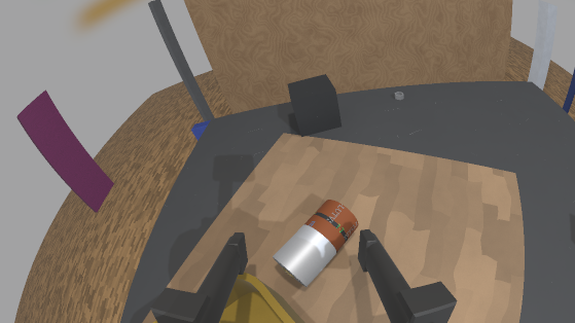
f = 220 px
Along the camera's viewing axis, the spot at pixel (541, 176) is 127mm out.
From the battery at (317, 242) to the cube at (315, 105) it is 164mm.
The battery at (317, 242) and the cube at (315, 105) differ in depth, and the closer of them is the battery.
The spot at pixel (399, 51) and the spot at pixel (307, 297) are 435mm apart.
